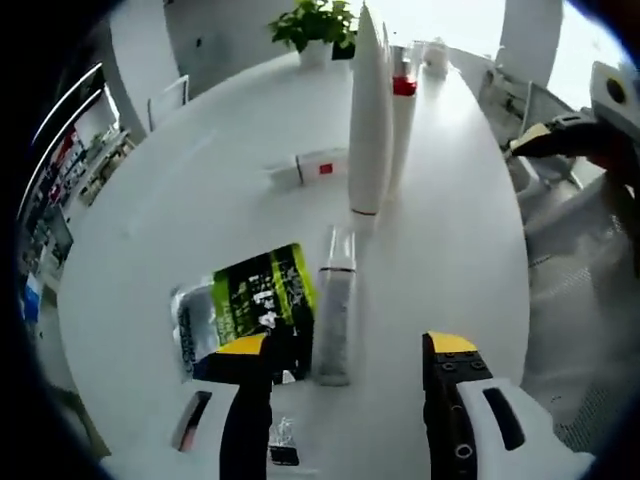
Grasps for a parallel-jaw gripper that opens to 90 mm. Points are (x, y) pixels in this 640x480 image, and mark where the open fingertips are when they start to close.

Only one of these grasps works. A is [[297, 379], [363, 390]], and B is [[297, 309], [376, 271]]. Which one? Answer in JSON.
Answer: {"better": "B", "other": "slips"}

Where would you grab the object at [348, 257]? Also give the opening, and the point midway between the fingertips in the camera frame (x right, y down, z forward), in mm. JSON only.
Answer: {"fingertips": [[307, 291], [368, 294]], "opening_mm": 49, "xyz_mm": [-2, 38, 166]}

